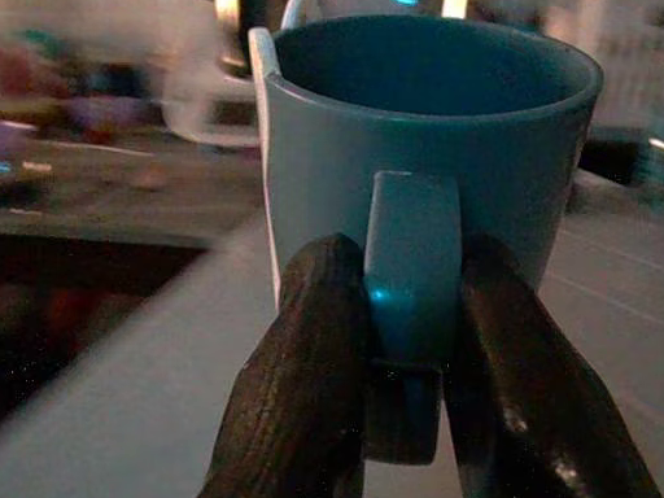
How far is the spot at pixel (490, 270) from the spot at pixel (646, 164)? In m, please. 0.67 metres
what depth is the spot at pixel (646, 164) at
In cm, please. 62 centimetres
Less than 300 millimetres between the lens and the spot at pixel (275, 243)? yep
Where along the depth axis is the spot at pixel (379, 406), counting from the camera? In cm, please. 9 centimetres
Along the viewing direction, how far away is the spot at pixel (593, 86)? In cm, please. 10 centimetres
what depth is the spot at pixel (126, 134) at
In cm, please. 105 centimetres
